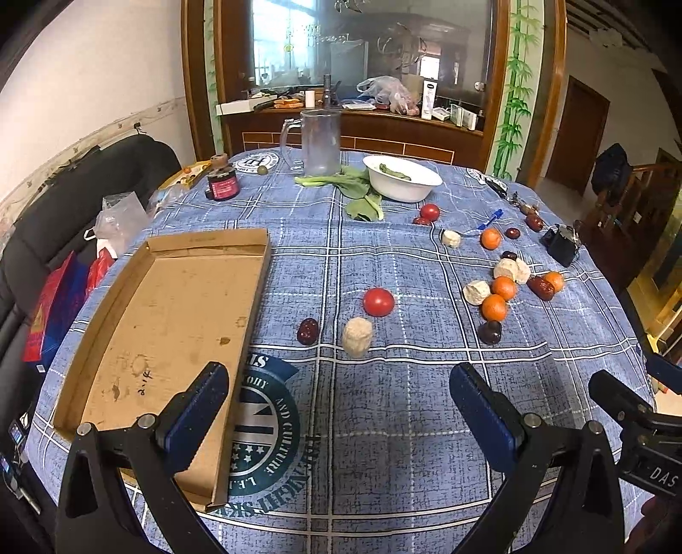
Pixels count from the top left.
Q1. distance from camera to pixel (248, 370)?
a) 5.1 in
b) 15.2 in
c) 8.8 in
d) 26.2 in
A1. c)

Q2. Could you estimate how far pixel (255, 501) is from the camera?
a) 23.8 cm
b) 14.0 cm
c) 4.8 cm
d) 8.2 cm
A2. b)

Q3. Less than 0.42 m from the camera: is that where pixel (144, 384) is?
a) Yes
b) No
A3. a)

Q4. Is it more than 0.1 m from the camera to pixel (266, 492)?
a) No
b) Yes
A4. b)

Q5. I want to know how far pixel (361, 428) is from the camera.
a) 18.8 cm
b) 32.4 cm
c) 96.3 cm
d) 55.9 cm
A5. a)

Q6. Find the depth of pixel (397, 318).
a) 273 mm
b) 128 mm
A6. a)

